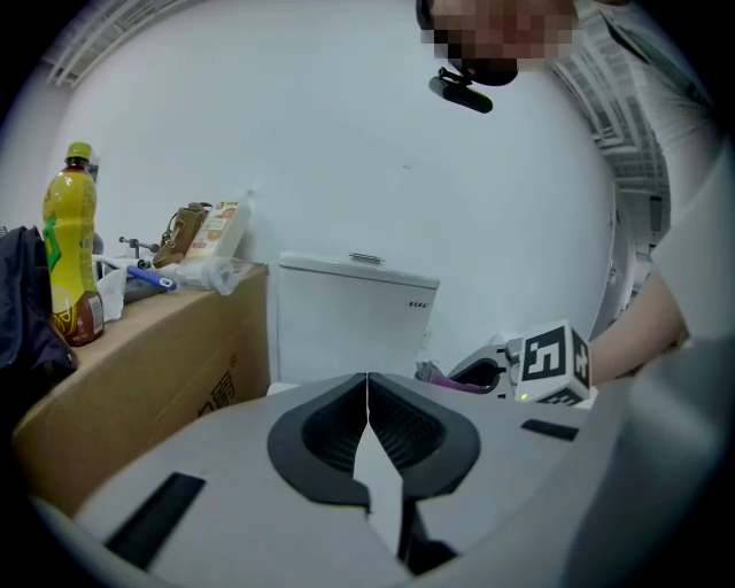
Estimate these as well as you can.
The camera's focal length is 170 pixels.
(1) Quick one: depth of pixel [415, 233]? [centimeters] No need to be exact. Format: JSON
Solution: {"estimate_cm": 55}
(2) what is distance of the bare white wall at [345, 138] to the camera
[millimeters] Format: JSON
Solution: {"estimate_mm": 439}
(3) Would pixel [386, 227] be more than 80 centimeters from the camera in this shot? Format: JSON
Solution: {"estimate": false}
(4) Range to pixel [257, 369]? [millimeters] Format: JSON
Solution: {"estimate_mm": 474}
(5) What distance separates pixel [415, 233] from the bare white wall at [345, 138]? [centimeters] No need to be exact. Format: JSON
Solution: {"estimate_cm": 39}
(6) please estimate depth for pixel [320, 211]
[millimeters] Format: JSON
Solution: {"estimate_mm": 489}
